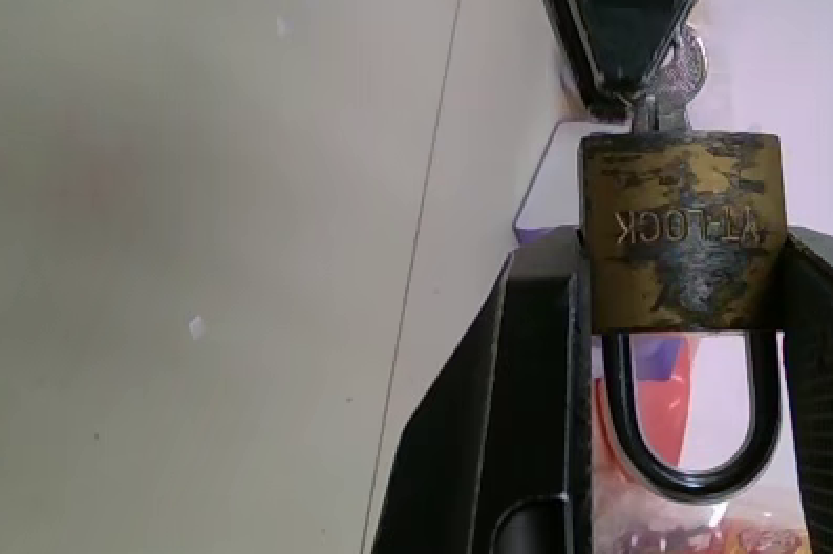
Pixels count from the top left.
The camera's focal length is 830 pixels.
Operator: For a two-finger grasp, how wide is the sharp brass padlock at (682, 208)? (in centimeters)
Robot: It's about 2.4 cm across.
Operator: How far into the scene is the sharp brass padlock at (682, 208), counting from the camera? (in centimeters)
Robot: I'd say 9.7 cm.
